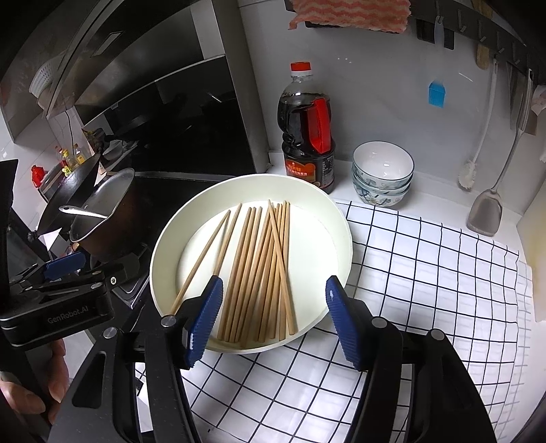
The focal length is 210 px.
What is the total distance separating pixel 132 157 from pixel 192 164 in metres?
0.315

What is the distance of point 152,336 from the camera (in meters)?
0.066

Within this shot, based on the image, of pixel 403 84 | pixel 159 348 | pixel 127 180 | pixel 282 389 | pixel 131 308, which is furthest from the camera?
pixel 127 180

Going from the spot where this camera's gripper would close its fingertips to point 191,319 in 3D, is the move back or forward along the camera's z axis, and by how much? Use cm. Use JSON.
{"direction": "back", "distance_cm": 4.7}

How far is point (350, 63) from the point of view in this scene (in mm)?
264

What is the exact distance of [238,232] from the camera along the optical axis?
1.184 feet

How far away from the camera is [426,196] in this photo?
0.382 metres

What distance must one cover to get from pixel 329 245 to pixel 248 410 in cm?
27.0

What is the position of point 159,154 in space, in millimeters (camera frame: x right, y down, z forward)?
(-344, -236, 533)

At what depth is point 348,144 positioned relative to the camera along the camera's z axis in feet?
1.317

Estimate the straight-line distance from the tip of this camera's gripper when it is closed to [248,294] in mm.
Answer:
167

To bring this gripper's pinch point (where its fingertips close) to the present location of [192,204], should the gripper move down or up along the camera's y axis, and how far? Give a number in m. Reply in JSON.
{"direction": "up", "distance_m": 0.086}

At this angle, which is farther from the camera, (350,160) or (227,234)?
(350,160)

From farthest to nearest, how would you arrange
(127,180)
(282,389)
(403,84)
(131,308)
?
(127,180) → (131,308) → (403,84) → (282,389)

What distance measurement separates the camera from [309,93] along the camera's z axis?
0.922 ft

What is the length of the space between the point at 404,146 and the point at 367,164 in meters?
0.116

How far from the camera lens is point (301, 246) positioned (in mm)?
324

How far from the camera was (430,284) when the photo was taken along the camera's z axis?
10.46 inches

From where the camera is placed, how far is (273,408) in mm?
199

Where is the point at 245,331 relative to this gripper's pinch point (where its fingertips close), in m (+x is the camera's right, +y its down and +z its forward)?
(-0.039, 0.093, 0.124)

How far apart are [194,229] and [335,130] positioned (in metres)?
0.347

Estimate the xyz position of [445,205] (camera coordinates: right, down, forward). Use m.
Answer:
(0.388, -0.060, 0.357)

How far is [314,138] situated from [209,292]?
0.308 meters

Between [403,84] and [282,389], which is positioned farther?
[403,84]

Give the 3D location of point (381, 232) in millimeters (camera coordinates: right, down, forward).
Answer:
(187, 0, 333)

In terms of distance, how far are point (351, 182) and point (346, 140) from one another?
0.092 meters

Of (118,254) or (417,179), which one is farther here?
(417,179)
